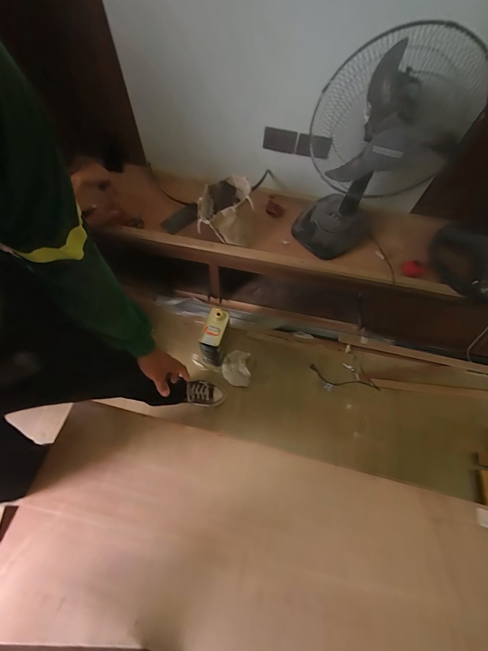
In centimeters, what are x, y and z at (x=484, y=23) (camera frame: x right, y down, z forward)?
(48.2, -60.2, 56.9)

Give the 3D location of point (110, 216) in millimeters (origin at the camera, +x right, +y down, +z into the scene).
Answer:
(-499, -403, 1029)

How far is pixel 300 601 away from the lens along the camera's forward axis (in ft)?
1.878

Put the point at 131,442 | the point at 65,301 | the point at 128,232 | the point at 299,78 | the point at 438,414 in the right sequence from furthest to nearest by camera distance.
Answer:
the point at 438,414 → the point at 128,232 → the point at 299,78 → the point at 131,442 → the point at 65,301

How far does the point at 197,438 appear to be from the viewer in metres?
0.739

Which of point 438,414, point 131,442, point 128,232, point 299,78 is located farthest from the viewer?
point 438,414

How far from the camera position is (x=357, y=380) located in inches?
48.50

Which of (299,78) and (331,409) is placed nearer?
(299,78)

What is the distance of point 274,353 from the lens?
1.293 metres

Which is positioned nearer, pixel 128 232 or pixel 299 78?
pixel 299 78

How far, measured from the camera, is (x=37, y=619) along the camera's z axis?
1.756 ft

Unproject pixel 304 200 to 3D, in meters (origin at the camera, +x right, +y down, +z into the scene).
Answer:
(0.257, -0.525, 1.174)

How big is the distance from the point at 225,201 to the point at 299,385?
2.781 ft

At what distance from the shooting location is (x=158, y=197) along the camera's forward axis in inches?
47.62

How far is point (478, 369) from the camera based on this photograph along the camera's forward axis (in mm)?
1220

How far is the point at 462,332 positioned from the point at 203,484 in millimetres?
1191

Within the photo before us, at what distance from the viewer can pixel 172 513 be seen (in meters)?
0.647

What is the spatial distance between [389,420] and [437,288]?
22.68 inches

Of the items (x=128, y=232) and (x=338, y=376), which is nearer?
(x=128, y=232)

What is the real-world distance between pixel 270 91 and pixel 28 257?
1006 mm

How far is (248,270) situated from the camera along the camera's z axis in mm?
1106

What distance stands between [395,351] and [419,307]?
0.744 ft

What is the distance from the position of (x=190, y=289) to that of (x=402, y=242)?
3.094 feet
